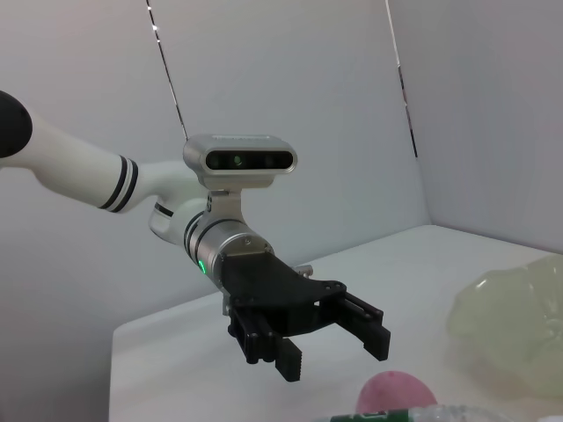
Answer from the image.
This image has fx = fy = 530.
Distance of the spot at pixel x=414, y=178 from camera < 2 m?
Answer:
Yes
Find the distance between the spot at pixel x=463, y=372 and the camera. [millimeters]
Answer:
It's about 500 mm away.
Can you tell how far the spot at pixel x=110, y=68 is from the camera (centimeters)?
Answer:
Roughly 86.0 cm from the viewpoint.
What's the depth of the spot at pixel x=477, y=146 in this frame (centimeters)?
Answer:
It's about 82.8 cm away.
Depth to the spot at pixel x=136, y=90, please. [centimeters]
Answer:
I'd say 87.4 cm.
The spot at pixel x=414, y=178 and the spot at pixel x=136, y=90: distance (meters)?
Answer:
approx 0.523 m
